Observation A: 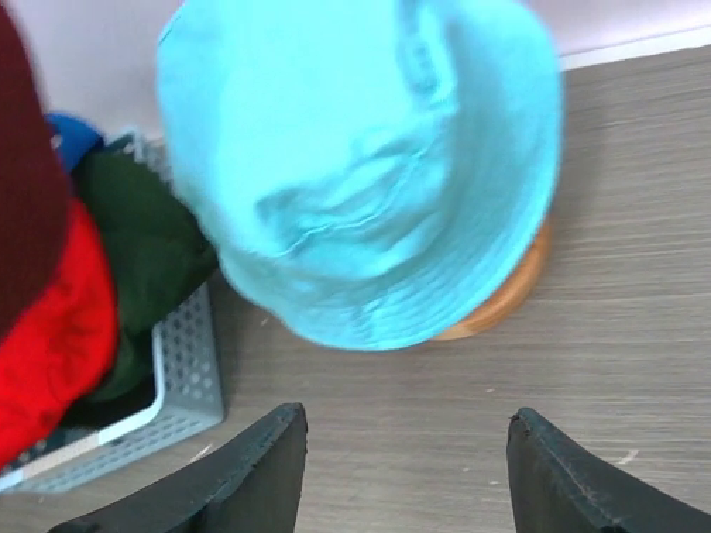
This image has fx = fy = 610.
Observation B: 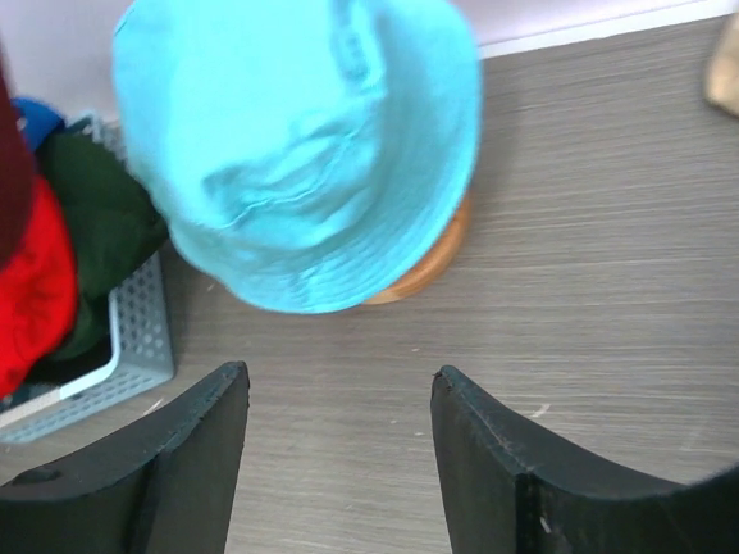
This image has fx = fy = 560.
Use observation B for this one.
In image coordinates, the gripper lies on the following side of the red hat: right.
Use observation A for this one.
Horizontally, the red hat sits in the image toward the left.
